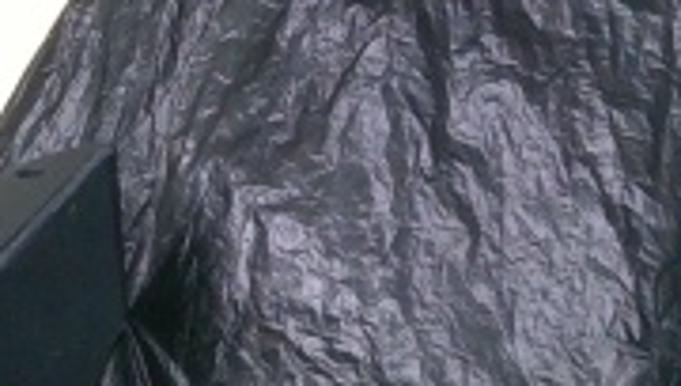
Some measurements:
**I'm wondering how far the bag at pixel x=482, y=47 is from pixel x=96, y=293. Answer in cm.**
roughly 5.9 cm

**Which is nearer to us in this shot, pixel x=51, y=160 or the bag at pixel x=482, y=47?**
pixel x=51, y=160

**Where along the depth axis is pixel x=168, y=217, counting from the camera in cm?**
roughly 10.1 cm

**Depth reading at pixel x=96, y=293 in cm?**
roughly 8.5 cm

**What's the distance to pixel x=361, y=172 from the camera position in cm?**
roughly 10.3 cm

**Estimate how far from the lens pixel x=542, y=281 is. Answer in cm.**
roughly 9.7 cm

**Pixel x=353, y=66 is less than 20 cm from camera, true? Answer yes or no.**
yes

